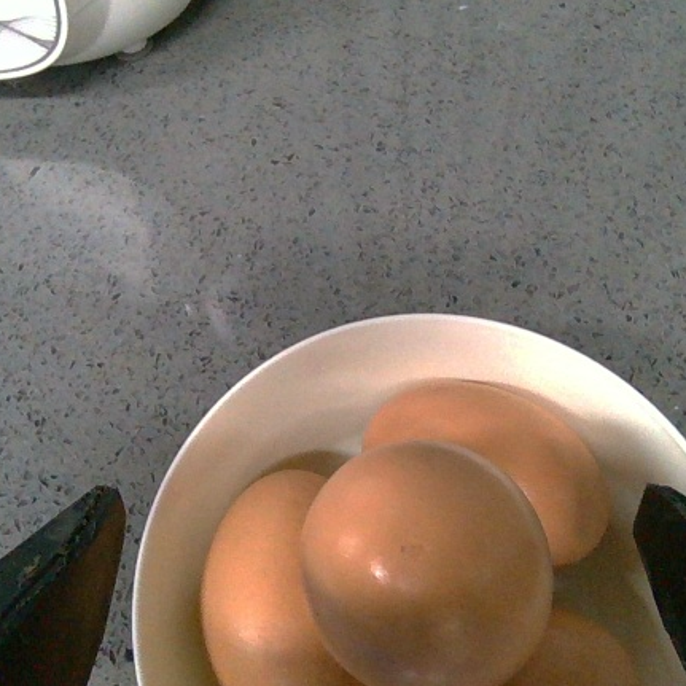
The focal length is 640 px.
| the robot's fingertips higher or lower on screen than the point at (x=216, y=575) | higher |
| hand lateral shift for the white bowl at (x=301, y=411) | 11mm to the left |
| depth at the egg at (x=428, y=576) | 87mm |
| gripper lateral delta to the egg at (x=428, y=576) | 8mm to the right |
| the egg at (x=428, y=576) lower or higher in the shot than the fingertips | lower |
